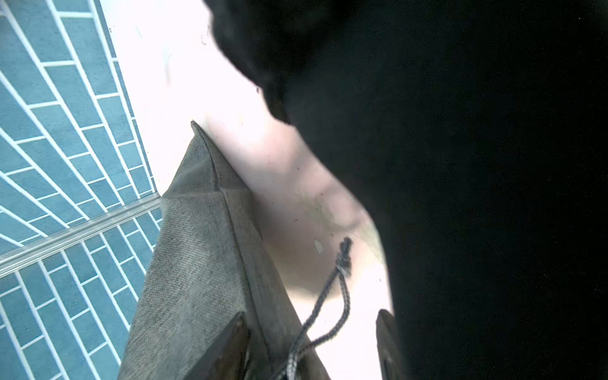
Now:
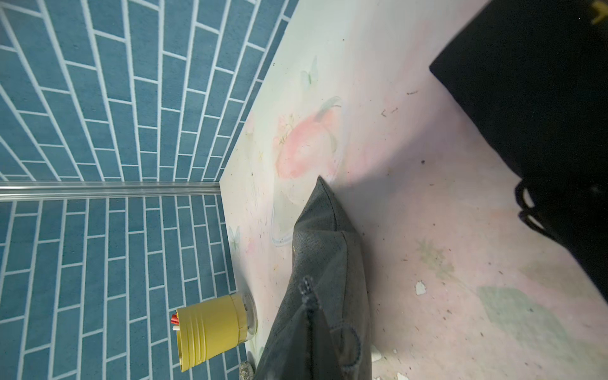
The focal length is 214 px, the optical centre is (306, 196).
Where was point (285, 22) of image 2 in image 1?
out of view
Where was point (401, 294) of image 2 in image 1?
[309, 257]
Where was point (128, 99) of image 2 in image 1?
out of view
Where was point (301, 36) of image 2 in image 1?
out of view
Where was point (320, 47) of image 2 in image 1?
out of view
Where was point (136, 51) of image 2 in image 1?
out of view
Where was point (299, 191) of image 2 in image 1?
hidden
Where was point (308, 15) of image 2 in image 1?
out of view
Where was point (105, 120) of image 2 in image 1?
out of view
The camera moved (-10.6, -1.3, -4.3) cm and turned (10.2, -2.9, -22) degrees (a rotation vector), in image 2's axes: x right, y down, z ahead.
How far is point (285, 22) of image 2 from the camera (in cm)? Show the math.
In image 1: out of view, so can't triangulate
Estimated depth ≈ 37.0 cm
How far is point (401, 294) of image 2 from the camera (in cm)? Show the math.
In image 1: (309, 257)
Lens distortion: small, but non-square pixels can throw off triangulation
Estimated depth ≈ 21.0 cm
